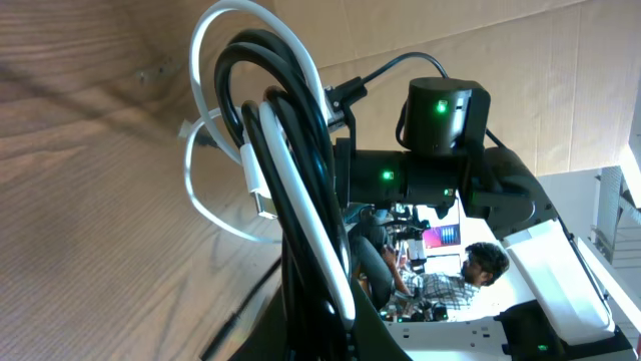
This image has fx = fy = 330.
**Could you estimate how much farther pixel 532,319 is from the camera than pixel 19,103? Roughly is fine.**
17 cm

